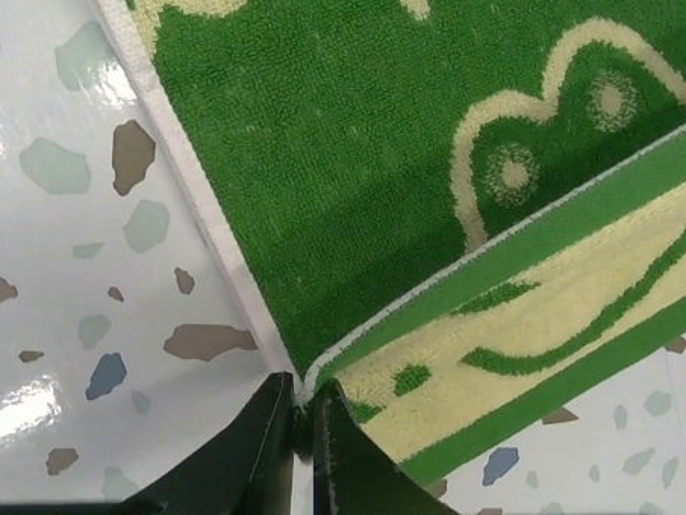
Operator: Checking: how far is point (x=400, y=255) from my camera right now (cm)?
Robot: 19.0 centimeters.
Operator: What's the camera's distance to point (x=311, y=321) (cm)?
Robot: 18.7 centimeters.
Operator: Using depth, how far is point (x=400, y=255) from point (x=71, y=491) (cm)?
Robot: 12.6 centimeters.
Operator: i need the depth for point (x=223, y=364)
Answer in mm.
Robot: 185 millimeters.
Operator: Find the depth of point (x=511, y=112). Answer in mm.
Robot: 194 millimeters.
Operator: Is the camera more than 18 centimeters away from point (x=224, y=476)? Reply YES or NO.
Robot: NO.
